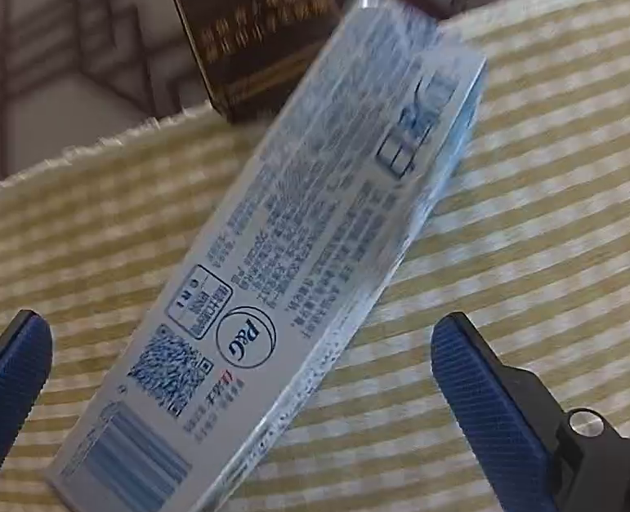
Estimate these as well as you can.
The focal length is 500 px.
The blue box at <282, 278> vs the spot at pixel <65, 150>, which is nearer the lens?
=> The closer one is the blue box at <282, 278>.
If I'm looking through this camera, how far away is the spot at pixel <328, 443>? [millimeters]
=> Close to 142 mm.
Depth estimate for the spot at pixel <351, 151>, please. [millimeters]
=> It's about 104 mm away.
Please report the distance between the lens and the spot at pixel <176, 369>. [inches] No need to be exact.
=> Roughly 4 in.
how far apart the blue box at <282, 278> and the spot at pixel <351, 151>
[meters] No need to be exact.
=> They're about 0.03 m apart.
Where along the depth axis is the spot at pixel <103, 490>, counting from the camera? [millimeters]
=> The spot at pixel <103, 490> sits about 104 mm away.
